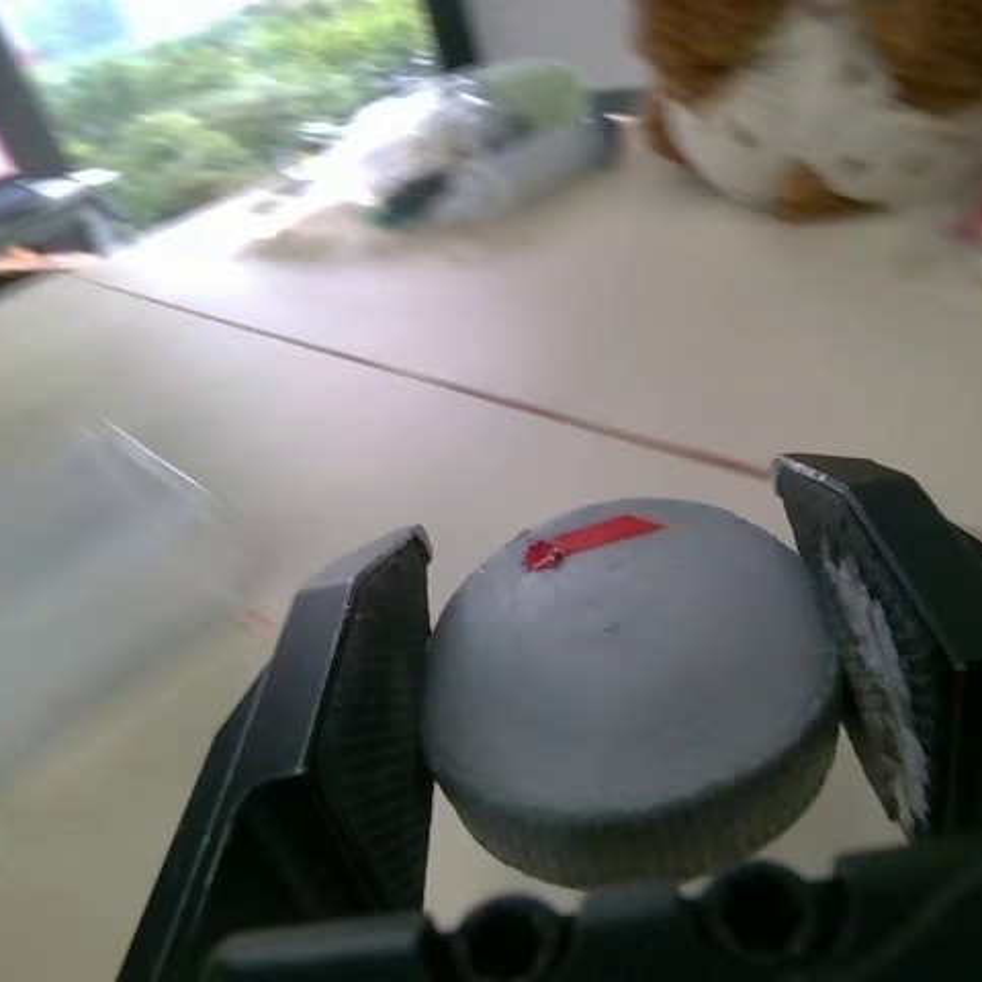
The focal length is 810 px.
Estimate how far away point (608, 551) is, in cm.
9.3
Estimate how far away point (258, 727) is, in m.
0.066
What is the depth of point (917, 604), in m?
0.063
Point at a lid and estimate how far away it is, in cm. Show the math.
Pixel: (631, 686)
Opposite edges: (423, 711), (839, 672)
Apparent size = sqrt((839 - 423)^2 + (711 - 672)^2) = 418 px
True size: about 4.2 cm
Distance from the camera = focal length * true size / apparent size = 810 * 4.2 / 418 = 8.1 cm
